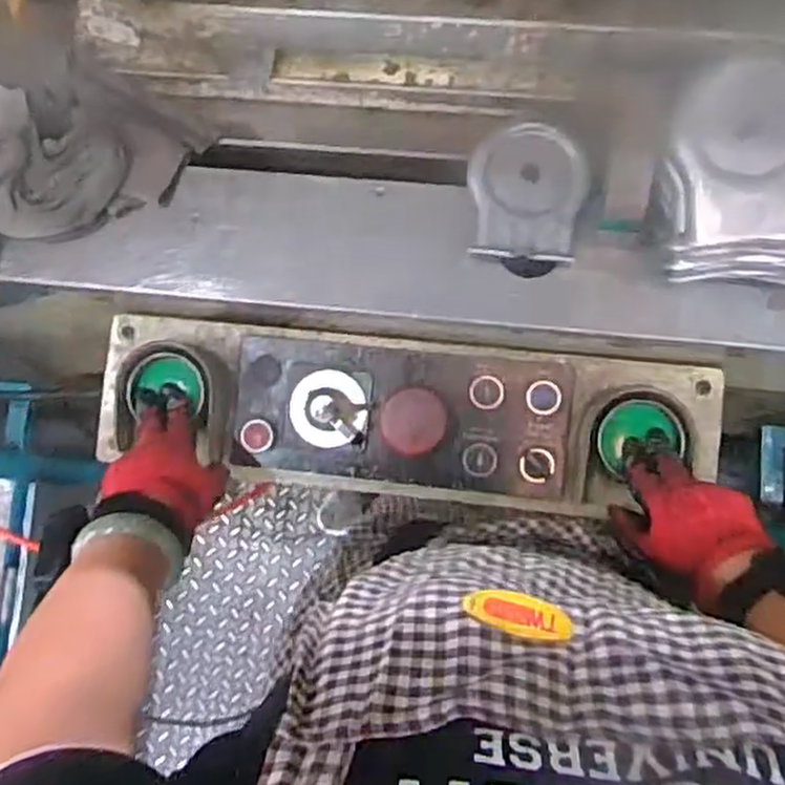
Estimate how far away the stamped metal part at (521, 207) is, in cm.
64.0
